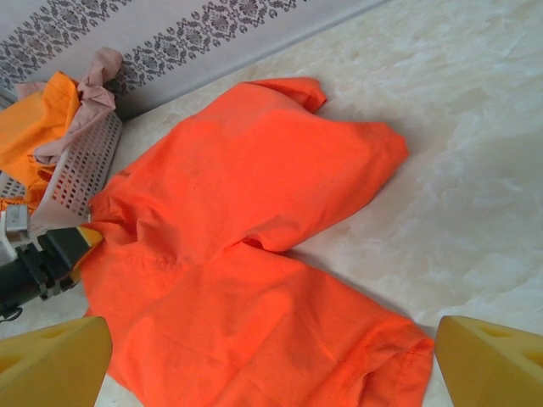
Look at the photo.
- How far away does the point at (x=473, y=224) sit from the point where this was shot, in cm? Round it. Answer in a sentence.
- The range from the camera to the point at (x=473, y=224) is 28cm.
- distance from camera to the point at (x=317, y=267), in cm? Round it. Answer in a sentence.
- From where the picture was taken, the point at (x=317, y=267) is about 33cm away.
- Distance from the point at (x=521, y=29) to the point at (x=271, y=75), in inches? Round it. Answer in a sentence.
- The point at (x=271, y=75) and the point at (x=521, y=29) are 13in apart.
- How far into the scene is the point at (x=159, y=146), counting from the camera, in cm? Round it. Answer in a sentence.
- Seen from the camera, the point at (x=159, y=146) lies at a depth of 53cm.
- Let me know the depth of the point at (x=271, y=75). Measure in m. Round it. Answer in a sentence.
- The point at (x=271, y=75) has a depth from the camera of 0.53m.
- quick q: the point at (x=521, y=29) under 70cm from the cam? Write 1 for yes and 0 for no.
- 1
